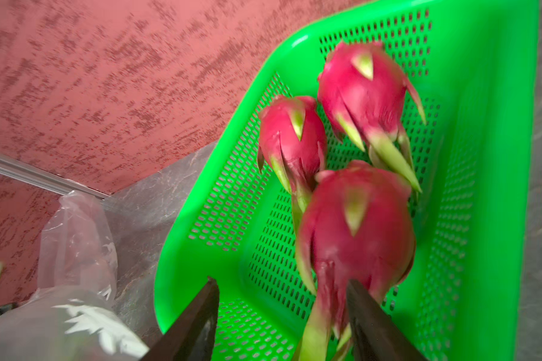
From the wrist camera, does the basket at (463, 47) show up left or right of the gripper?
right
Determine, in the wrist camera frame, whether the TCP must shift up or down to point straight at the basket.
up
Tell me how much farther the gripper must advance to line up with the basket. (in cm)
16.7
